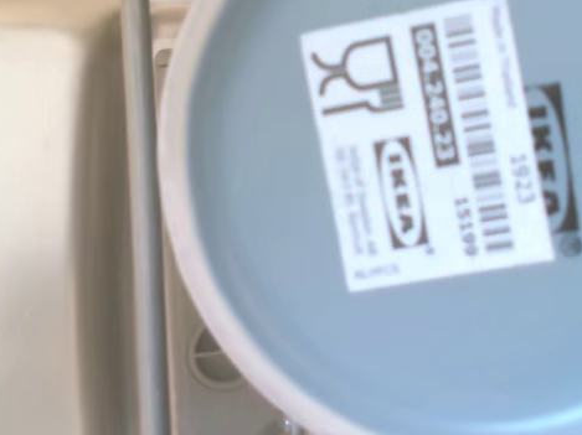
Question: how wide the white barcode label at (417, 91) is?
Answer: Approx. 2.5 cm.

